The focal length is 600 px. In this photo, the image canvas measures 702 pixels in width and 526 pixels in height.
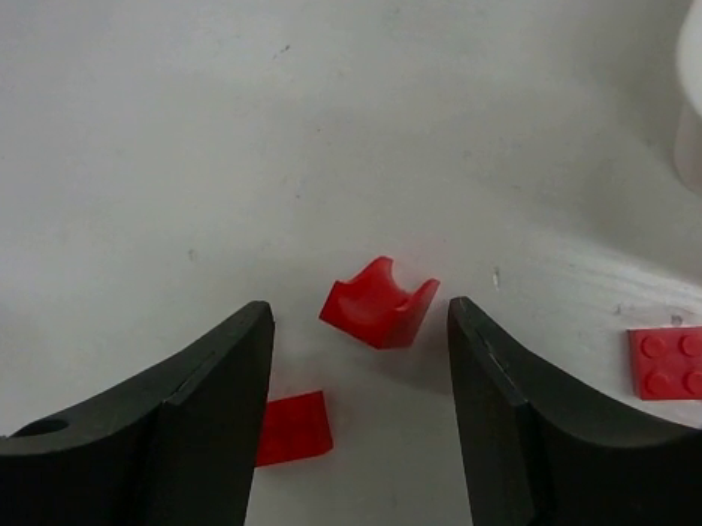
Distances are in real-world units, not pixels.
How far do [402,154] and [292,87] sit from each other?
0.04m

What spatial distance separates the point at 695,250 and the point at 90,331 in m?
0.17

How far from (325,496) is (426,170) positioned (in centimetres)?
9.0

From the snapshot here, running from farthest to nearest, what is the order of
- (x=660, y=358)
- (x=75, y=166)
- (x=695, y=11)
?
1. (x=75, y=166)
2. (x=660, y=358)
3. (x=695, y=11)

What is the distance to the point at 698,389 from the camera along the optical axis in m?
0.13

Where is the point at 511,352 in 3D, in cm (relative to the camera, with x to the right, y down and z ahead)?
(2.8, 1.6, 10.4)

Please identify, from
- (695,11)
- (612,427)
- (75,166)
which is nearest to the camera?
(612,427)

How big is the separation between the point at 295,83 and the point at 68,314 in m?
0.10

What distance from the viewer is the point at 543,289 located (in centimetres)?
14.7

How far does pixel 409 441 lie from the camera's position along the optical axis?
0.15 m

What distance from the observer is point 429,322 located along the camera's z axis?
0.15 metres

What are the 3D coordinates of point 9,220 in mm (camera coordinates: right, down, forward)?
(-114, -15, 202)

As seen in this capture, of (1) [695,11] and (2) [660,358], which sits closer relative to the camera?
(1) [695,11]

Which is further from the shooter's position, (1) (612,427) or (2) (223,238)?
(2) (223,238)

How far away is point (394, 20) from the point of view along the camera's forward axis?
0.17 metres

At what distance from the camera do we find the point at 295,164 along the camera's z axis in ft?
0.56

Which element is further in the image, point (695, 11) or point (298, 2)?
point (298, 2)

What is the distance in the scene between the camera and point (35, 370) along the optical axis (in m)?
0.19

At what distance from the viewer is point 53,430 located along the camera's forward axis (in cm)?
7.4

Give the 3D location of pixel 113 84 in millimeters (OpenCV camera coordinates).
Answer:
(-78, -59, 195)

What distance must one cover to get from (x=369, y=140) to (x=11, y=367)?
135mm

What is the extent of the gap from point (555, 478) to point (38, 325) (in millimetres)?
181

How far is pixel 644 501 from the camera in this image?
45 millimetres
